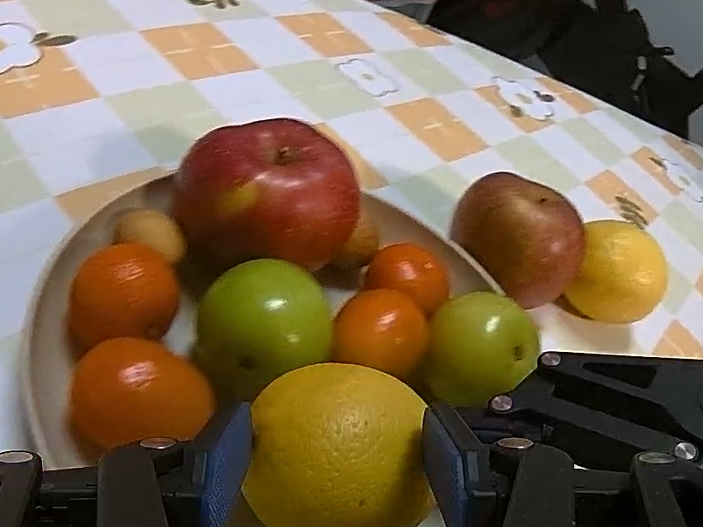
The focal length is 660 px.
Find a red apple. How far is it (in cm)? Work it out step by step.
Position in the image: (261, 189)
Edges: (174, 181), (359, 200)
Size in pixels = sqrt((359 - 174)**2 + (200 - 181)**2) = 186 px
Actual size ~ 6.6 cm
Depth = focal length * actual size / size in pixels = 660 * 6.6 / 186 = 23.4 cm
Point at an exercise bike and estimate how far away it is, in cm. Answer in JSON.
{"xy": [518, 0], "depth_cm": 135.5}
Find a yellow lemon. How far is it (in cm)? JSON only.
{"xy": [334, 476], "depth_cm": 14.3}
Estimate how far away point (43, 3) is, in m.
0.34
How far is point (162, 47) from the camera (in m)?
0.35
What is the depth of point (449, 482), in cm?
11.3
